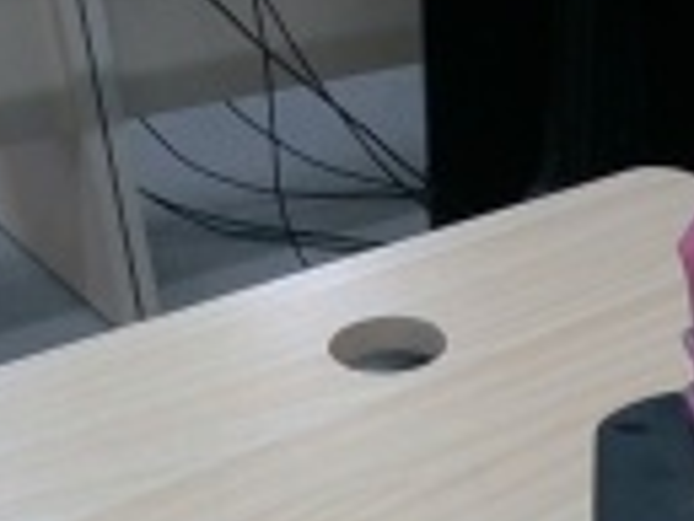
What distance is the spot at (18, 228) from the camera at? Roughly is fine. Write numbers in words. Eighty-six inches.
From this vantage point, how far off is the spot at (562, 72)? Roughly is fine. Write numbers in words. Fifty-five inches.
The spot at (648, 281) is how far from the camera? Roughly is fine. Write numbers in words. Twenty-two inches.
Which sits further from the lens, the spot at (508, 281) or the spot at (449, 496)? The spot at (508, 281).
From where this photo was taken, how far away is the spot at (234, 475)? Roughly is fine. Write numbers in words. Seventeen inches.
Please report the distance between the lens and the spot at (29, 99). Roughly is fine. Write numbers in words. Sixty-seven inches.
